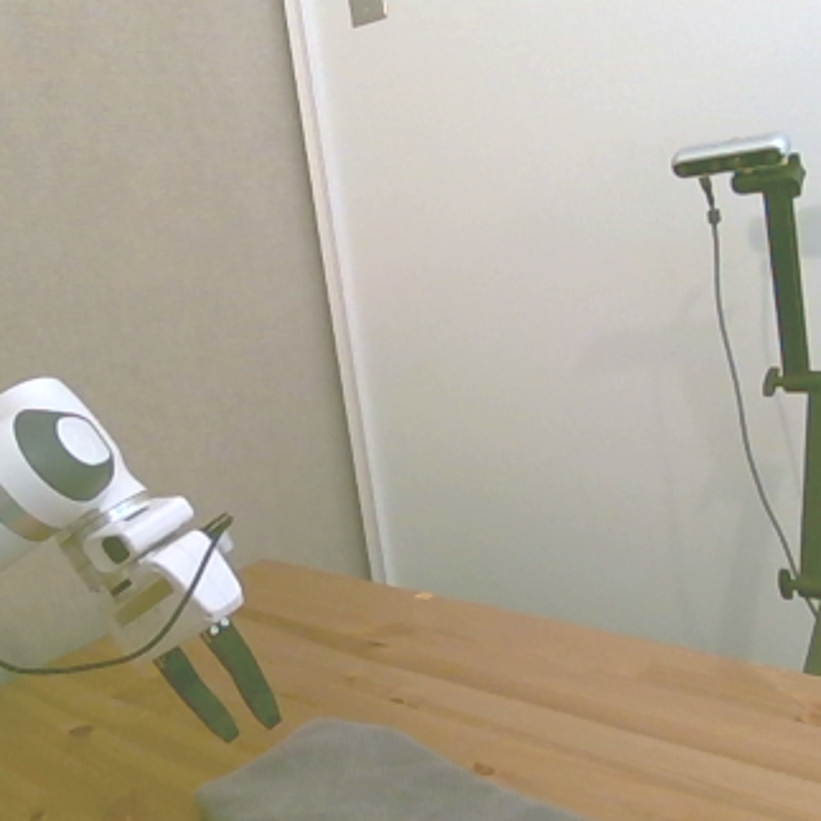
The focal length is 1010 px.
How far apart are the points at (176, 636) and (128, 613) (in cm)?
7.2
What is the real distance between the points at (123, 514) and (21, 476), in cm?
11.5
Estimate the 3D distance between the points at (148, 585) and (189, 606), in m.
0.057
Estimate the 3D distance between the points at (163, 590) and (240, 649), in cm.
7.9
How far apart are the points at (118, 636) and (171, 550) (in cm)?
17.7
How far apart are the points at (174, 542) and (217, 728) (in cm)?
20.0
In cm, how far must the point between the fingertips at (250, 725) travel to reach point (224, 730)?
4.1
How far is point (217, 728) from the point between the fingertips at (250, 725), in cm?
4.2
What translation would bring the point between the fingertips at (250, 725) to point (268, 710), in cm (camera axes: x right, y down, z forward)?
2.1, -2.3, -3.8
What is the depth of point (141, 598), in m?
0.858
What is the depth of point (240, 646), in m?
0.828
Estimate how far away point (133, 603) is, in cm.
87.2
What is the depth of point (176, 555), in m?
0.789
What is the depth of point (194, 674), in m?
0.902
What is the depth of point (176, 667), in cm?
89.5
